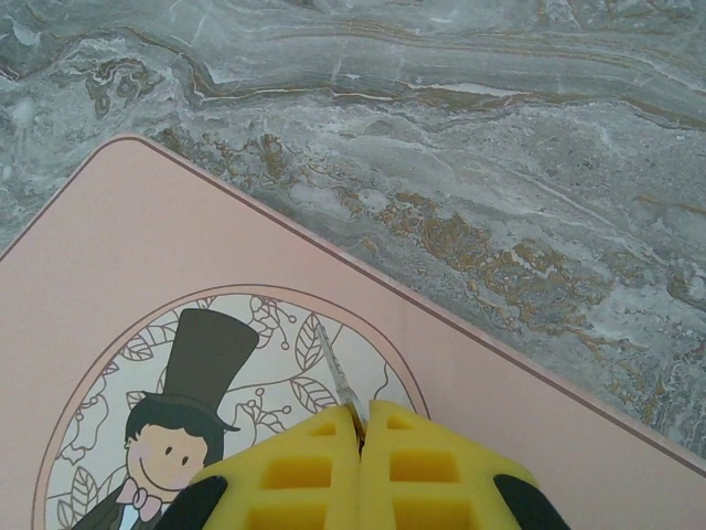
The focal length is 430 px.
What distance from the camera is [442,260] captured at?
0.744ft

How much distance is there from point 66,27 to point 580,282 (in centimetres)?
38.3

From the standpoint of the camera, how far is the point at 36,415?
0.134 m

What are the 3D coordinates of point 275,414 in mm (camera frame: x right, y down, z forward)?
(-23, 44, 127)

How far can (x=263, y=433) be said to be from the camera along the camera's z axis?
0.411 feet

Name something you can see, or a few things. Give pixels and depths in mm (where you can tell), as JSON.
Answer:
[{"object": "marbled worktop", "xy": [496, 166], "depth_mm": 241}, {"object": "key", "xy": [335, 377]}]

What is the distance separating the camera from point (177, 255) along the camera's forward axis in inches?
5.79

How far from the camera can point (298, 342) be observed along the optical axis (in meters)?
0.133

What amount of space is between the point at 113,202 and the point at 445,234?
0.156 meters

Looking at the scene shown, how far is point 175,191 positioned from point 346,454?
0.398ft

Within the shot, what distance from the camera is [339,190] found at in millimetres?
246

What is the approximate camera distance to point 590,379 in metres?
0.201

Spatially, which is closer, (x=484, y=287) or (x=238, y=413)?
(x=238, y=413)

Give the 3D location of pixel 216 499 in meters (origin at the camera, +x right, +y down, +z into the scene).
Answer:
(-0.019, 0.032, 0.059)

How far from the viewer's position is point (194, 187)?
0.156 meters

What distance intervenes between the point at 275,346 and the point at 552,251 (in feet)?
0.520

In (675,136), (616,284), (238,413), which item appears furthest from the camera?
(675,136)

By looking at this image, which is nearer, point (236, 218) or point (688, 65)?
point (236, 218)
